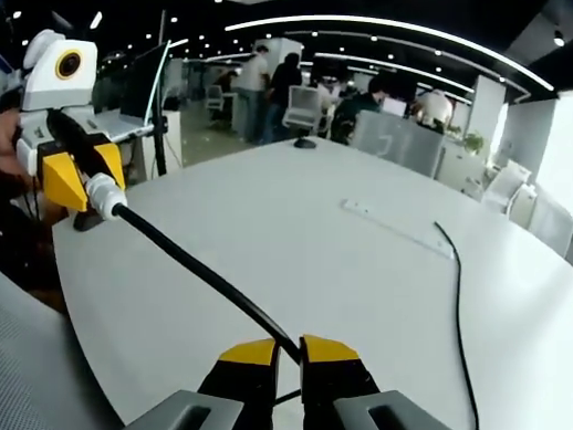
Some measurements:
the surface at (195, 381) z-depth (inches)	7.4
the surface at (135, 258) behind the surface at (460, 341) (depth) (inches)	3.3
depth reading for the surface at (189, 250) (inches)	14.4
the surface at (231, 132) distance to camera (inches)	162.5
distance the surface at (279, 129) to the surface at (282, 297) (inches)	139.1
